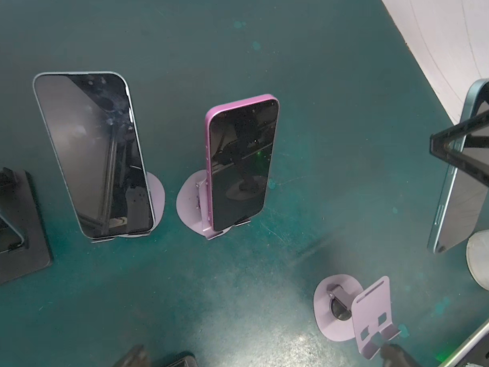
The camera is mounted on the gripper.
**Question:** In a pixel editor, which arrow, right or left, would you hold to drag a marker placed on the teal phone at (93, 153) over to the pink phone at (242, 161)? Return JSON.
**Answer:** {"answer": "right"}

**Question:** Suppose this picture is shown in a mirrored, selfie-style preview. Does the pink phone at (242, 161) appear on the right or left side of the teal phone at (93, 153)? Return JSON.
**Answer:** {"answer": "left"}

